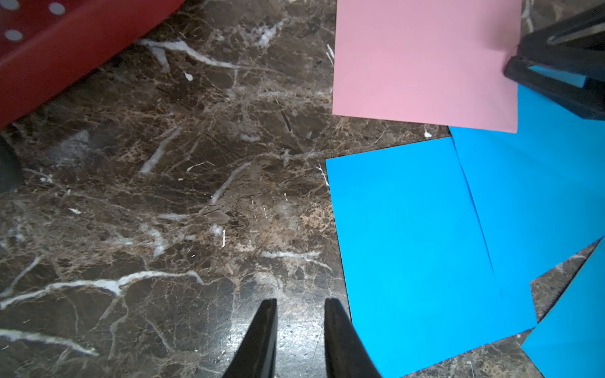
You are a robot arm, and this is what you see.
[request] Work out whether the spot at pixel (112, 86) or the spot at pixel (453, 332) is the more distant one.
[reply] the spot at pixel (453, 332)
[request] Range to the spot at pixel (185, 232)?
[reply] roughly 16.3 cm
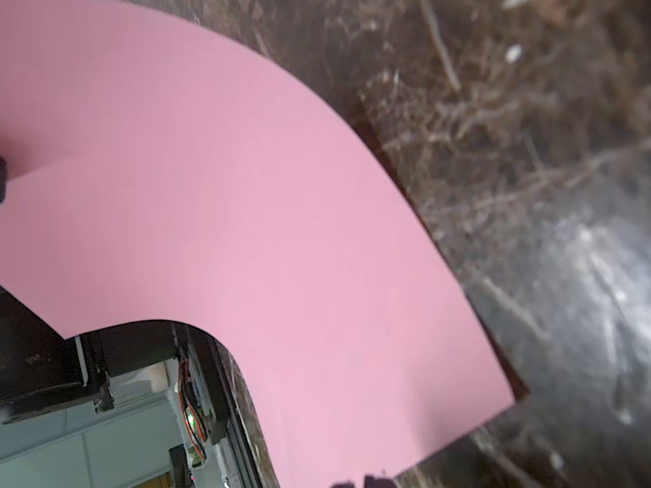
[request] Work out whether the spot at pixel (254, 335) or the spot at pixel (100, 244) is the more distant one.
[reply] the spot at pixel (254, 335)
[request] Range to the spot at pixel (435, 417)?
[reply] roughly 9.1 cm
